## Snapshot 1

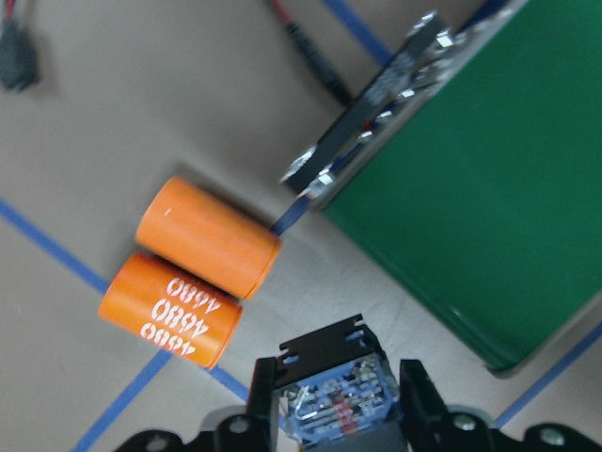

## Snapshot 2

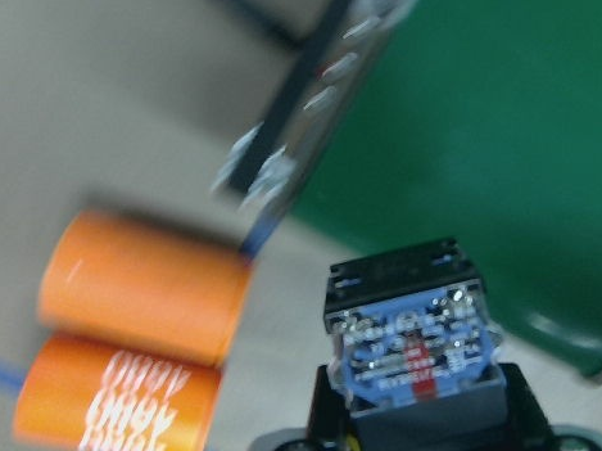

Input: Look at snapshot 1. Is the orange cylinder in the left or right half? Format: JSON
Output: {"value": "left"}
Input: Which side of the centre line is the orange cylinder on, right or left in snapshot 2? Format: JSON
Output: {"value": "left"}
